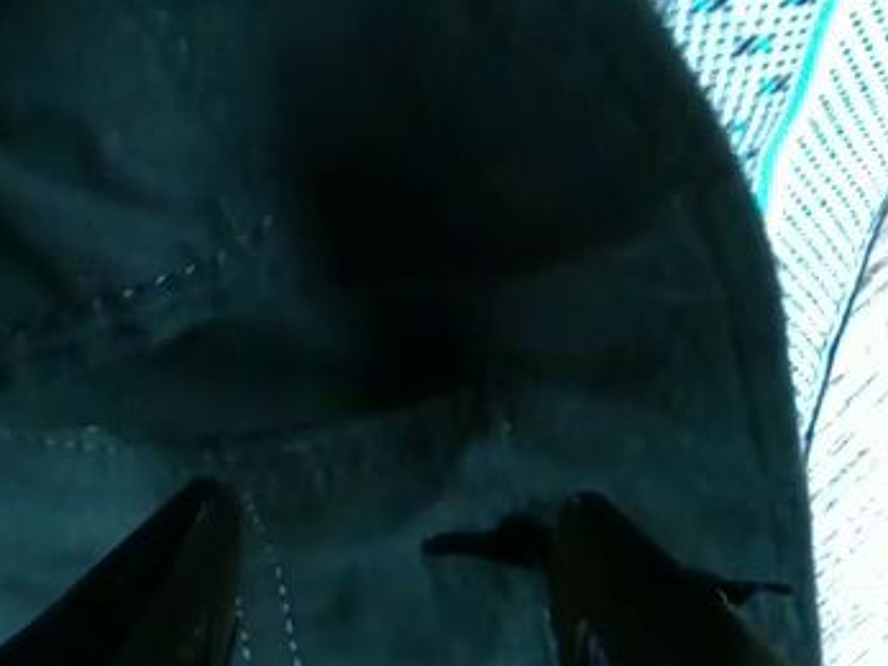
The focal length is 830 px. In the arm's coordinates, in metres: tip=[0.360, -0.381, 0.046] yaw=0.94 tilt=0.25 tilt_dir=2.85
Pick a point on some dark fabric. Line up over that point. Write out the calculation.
Dark fabric: pixel (157, 160)
Going straight down, the gripper lands at: (419, 376)
Offset right in the picture ~ -0.043 m
Offset up in the picture ~ 0.035 m
Picture right, in the arm's axes = (cos(yaw), sin(yaw)) = (cos(0.94), sin(0.94)) = (0.590, 0.808)
Picture up, in the arm's axes = (-sin(yaw), cos(yaw)) = (-0.808, 0.590)
Move = offset right * picture right + offset up * picture up = -0.043 * (0.590, 0.808) + 0.035 * (-0.808, 0.590) = (-0.054, -0.014) m
Goal = tip + move = (0.360, -0.381) + (-0.054, -0.014) = (0.306, -0.395) m
Length of the move = sqrt((-0.054)**2 + (-0.014)**2) = 0.056 m
Already lined up (within 0.02 m)? 0.056 >= 0.02, so no
